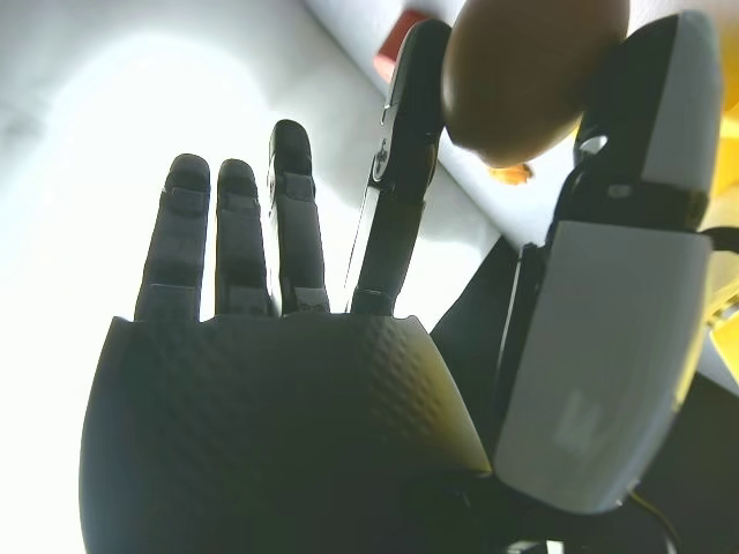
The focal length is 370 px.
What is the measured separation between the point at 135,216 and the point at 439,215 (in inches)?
13.80

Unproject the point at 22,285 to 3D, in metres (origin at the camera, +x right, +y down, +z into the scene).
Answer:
(-0.260, -0.001, 0.259)

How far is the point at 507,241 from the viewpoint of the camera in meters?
0.63

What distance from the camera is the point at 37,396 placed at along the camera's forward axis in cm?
28.7

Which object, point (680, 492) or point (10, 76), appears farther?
point (680, 492)

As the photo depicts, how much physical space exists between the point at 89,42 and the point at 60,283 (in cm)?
17.4

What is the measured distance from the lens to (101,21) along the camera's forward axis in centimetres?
23.8

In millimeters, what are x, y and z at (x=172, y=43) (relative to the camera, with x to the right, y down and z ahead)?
(-146, -179, 257)

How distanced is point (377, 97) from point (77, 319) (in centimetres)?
33.3

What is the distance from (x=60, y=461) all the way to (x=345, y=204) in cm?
35.6

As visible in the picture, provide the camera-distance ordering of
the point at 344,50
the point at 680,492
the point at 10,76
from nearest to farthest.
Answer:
the point at 10,76, the point at 344,50, the point at 680,492

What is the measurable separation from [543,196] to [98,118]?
0.36 m

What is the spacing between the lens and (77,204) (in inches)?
10.21

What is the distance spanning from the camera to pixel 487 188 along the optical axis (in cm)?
41.7

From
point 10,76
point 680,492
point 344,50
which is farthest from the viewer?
point 680,492

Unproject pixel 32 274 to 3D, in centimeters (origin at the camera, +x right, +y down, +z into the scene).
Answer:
(-25.2, -1.0, 26.0)

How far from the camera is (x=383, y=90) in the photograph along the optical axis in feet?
1.17

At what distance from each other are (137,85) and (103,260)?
134 millimetres

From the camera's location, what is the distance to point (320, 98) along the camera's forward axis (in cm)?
32.8

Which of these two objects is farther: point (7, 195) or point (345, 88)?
point (345, 88)

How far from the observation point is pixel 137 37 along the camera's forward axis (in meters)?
0.25

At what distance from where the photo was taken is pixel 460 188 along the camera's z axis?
493 millimetres
